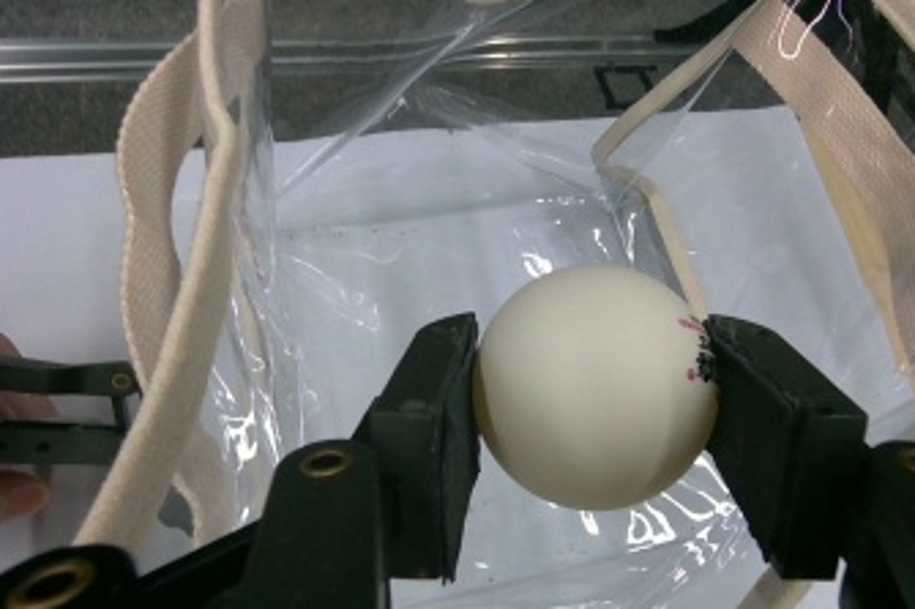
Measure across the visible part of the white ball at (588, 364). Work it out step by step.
Actual size: about 3.7 cm
Edges: (569, 267), (617, 506)
Size in the image = sqrt((617 - 569)^2 + (506 - 267)^2) = 244 px
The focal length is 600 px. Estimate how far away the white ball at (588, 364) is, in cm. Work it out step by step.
Distance = focal length * actual size / size in the image = 600 * 3.7 / 244 = 9.1 cm
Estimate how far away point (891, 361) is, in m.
0.369
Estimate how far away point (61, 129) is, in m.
1.013
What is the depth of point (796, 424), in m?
0.071
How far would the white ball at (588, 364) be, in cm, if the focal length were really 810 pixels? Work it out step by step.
Distance = focal length * actual size / size in the image = 810 * 3.7 / 244 = 12.3 cm
